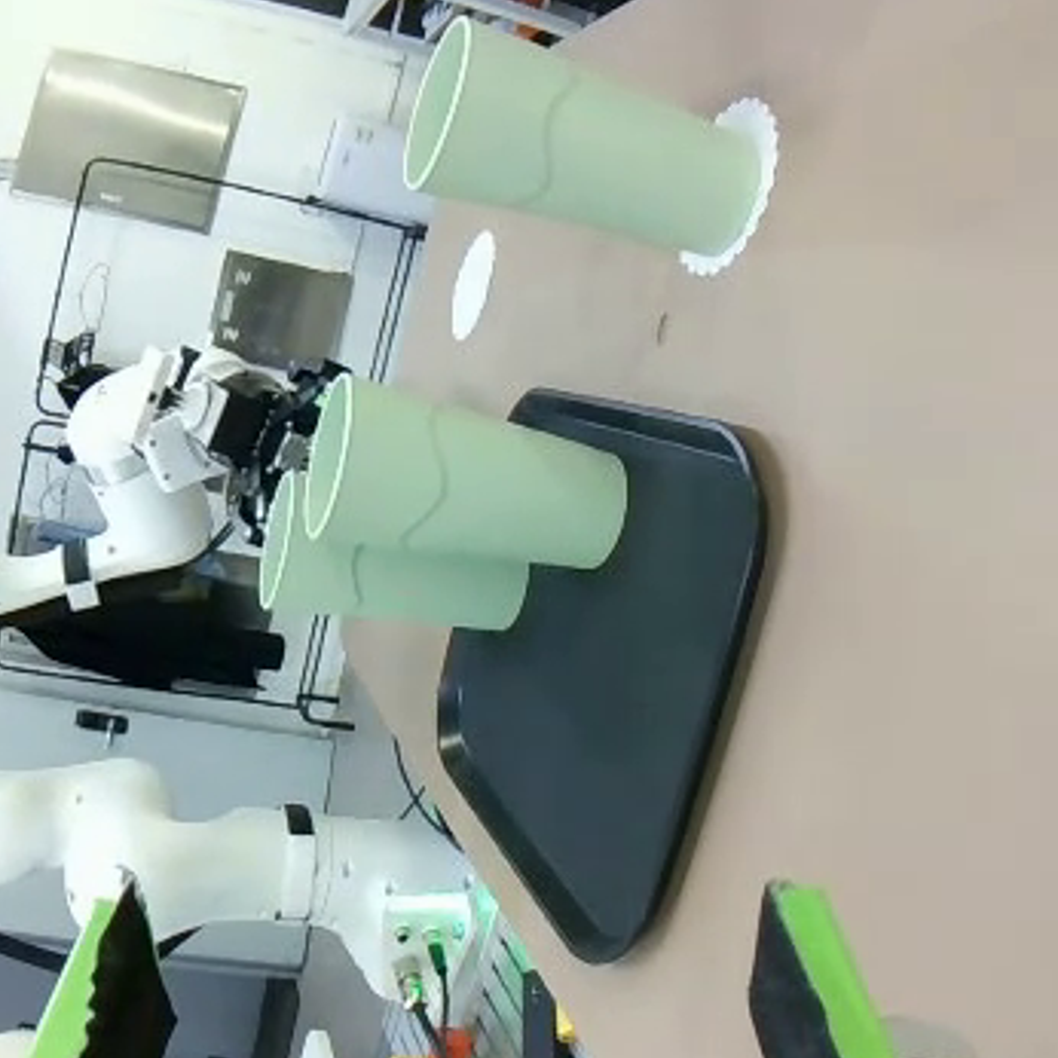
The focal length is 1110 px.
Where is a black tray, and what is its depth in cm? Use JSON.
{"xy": [582, 713], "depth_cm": 59.0}
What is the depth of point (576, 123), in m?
0.46
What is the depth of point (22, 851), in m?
0.93
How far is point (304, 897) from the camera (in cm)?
100.9
